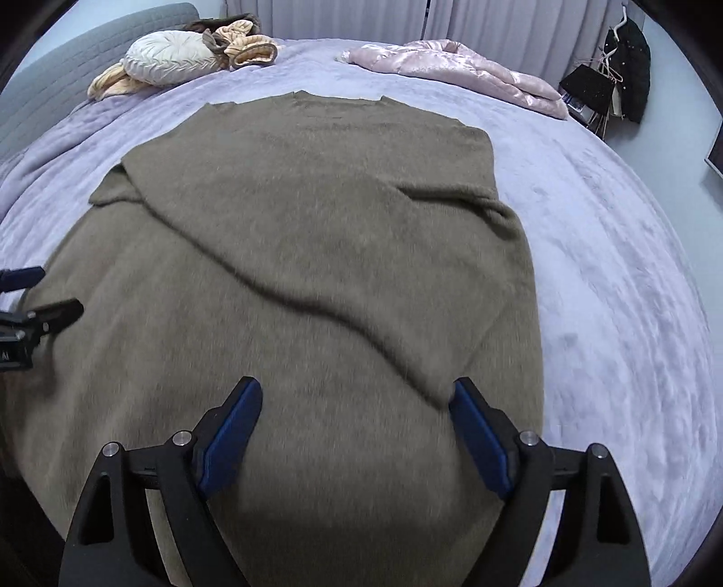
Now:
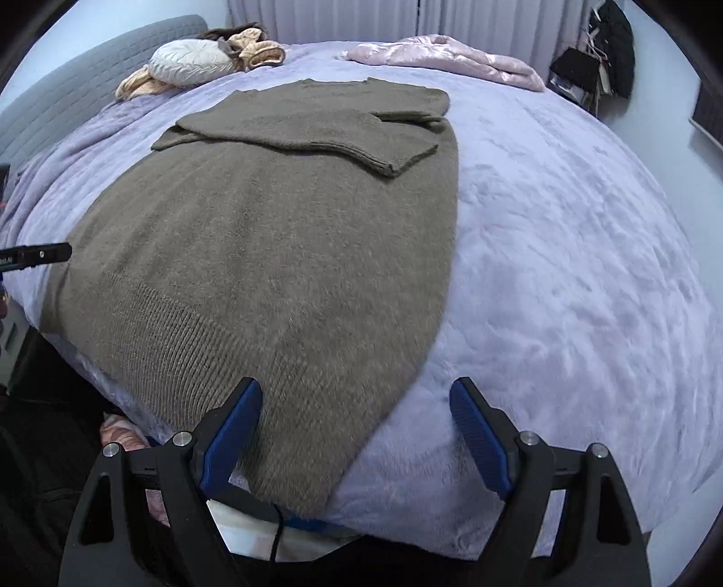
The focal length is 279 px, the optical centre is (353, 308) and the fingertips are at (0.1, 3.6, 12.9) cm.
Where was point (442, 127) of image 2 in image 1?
[512, 231]
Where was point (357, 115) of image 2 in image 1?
[379, 193]
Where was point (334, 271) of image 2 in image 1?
out of view
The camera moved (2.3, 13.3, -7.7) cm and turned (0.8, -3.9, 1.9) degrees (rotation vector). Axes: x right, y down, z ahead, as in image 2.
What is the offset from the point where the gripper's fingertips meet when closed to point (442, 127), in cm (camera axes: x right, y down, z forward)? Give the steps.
Match in image 1: (512, 231)
Lens distortion: too large to triangulate
Estimated depth ≈ 23.0 cm
Right of the camera ≈ 9.1 cm
Down from the camera ≈ -18.5 cm
From the fingertips = (right, down, depth) − fingertips = (9.1, -18.5, 23.0) − (0.1, 3.6, 12.9) = (9.0, -22.1, 10.1) cm
Would closing now pinch that exact spot? no
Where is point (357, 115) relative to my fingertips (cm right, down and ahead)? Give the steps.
Match in image 1: (379, 193)
Lens distortion: too large to triangulate
Estimated depth ≈ 24.4 cm
Right of the camera ≈ 0.4 cm
Down from the camera ≈ -20.5 cm
From the fingertips = (right, down, depth) − fingertips = (0.4, -20.5, 24.4) − (0.1, 3.6, 12.9) = (0.3, -24.1, 11.5) cm
Would closing now pinch that exact spot? no
